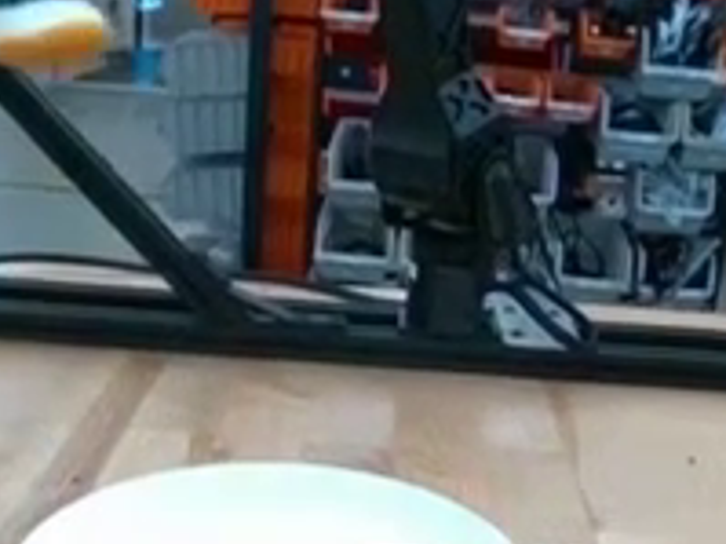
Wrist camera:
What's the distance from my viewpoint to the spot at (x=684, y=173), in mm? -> About 2074 mm.
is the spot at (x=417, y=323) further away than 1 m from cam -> No.
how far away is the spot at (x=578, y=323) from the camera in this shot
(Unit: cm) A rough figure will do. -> About 75 cm.
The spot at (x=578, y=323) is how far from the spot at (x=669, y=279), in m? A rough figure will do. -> About 1.43 m.
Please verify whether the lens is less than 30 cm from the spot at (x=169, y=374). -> No.
